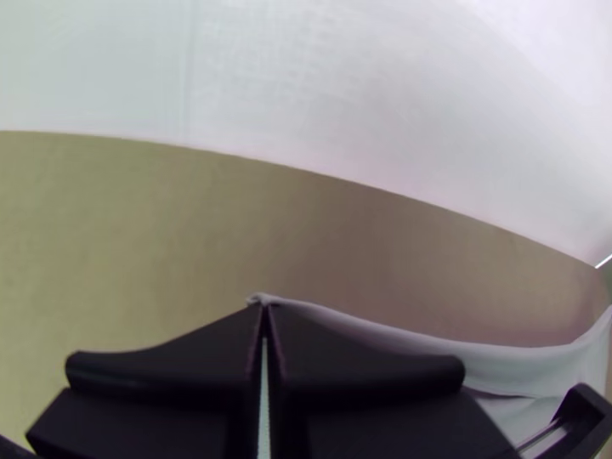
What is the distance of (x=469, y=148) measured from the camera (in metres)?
0.252

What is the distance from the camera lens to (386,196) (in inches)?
10.03

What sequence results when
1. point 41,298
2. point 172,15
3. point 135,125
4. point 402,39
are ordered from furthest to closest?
point 135,125
point 402,39
point 172,15
point 41,298

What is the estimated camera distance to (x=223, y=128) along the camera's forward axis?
0.229m

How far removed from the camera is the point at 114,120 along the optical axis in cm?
20.3

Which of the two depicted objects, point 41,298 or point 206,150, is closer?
point 41,298

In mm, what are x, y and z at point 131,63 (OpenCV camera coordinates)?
(-126, -127, 165)

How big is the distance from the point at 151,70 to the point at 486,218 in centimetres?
37.9

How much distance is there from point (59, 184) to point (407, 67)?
0.907 feet

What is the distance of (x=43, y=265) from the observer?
0.129 metres

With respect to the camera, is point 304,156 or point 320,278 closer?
point 320,278

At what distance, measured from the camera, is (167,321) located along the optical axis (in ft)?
0.475

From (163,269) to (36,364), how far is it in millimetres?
104

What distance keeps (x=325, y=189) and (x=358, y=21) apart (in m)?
0.133

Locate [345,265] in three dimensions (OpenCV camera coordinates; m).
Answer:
(0.028, 0.025, 0.203)

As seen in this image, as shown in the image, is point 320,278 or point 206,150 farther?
point 206,150

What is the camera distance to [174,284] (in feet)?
0.516

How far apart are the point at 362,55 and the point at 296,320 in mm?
187

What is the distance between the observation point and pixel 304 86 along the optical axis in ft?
0.664

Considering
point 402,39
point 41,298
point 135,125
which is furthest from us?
point 135,125

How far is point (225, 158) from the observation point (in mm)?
219

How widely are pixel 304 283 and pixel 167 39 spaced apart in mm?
194

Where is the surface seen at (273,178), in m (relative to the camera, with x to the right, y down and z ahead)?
(-0.025, -0.040, 0.224)
